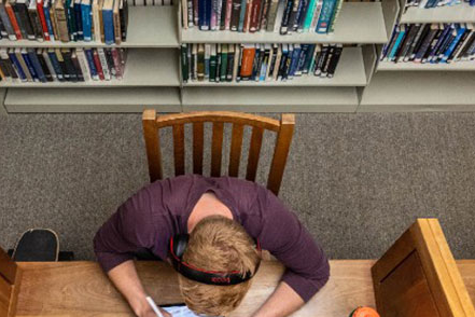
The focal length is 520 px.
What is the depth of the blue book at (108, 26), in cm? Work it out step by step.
Edge pixels: (106, 5), (109, 43)
Real span ≈ 15.1 cm
Span in pixels = √((109 − 106)² + (43 − 5)²) = 38 px
Distance = focal length × real span / span in pixels = 520 × 15.1 / 38 = 206.6 cm
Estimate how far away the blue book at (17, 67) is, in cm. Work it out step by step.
Edge pixels: (13, 49), (22, 81)
Real span ≈ 14.2 cm
Span in pixels = √((22 − 13)² + (81 − 49)²) = 33 px
Distance = focal length × real span / span in pixels = 520 × 14.2 / 33 = 223.8 cm
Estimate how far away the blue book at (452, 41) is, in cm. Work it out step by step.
Edge pixels: (463, 26), (442, 62)
Real span ≈ 18.2 cm
Span in pixels = √((463 − 442)² + (62 − 26)²) = 42 px
Distance = focal length × real span / span in pixels = 520 × 18.2 / 42 = 225.3 cm
